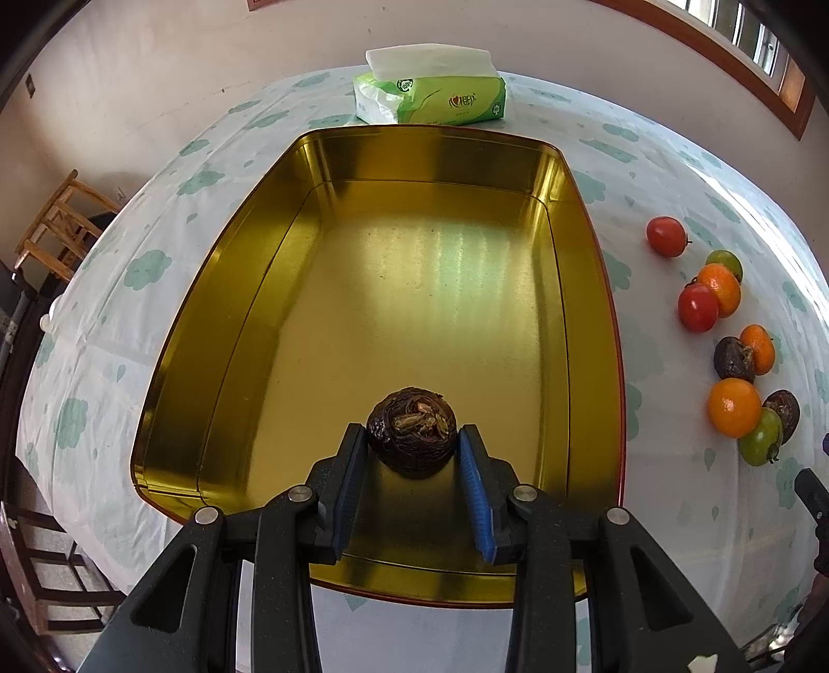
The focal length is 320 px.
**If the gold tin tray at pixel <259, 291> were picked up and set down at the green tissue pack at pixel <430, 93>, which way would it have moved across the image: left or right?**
right

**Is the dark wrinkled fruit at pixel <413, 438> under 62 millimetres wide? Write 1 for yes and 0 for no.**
1

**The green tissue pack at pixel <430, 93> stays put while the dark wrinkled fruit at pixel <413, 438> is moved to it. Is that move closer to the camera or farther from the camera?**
farther

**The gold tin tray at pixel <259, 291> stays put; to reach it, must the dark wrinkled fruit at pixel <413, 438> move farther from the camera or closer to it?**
farther

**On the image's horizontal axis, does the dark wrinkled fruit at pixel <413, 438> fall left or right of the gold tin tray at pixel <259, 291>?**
right

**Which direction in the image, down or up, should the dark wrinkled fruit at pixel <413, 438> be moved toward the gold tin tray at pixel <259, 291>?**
up

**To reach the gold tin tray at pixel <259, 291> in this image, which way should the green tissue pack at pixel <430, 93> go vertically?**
down

